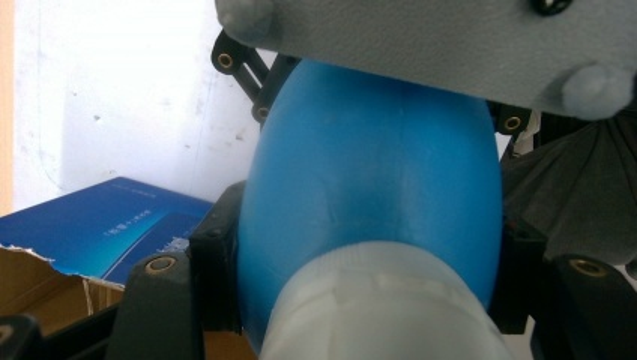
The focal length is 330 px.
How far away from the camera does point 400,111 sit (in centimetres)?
6.6

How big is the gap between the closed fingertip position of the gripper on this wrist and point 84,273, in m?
0.190

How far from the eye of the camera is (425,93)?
0.067 meters

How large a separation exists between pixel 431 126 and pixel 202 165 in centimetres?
32.1

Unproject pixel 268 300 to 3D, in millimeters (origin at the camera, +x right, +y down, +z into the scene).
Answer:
(-11, 26, 69)

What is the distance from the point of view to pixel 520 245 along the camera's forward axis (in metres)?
0.074

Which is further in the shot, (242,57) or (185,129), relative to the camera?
(185,129)

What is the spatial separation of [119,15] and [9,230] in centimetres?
21.6

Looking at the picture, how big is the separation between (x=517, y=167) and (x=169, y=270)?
1.669ft

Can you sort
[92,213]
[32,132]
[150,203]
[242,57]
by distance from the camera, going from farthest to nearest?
[32,132], [150,203], [92,213], [242,57]

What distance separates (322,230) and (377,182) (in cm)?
1.4

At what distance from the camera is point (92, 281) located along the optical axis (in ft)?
0.673

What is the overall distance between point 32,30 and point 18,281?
0.244 m

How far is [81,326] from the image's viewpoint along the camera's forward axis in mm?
63

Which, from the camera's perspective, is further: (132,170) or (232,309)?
(132,170)

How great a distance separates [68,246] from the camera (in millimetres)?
225

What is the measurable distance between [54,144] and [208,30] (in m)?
0.219

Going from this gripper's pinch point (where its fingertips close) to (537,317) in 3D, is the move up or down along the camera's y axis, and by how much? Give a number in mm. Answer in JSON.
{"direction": "down", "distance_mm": 23}

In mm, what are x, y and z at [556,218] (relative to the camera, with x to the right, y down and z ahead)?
(300, 48, 409)

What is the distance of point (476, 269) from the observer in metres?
0.068

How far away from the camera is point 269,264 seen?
6.9 cm

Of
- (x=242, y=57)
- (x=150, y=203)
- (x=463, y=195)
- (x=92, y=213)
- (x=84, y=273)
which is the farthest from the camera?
(x=150, y=203)

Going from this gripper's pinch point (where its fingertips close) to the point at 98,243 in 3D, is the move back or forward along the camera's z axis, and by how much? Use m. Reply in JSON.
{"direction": "forward", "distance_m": 0.124}

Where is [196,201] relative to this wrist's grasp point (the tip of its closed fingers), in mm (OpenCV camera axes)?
(-142, 15, 238)

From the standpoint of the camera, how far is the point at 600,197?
0.398 m

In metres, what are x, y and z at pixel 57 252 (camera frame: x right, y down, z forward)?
(-0.175, 0.048, 0.216)

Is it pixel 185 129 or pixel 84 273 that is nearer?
pixel 84 273
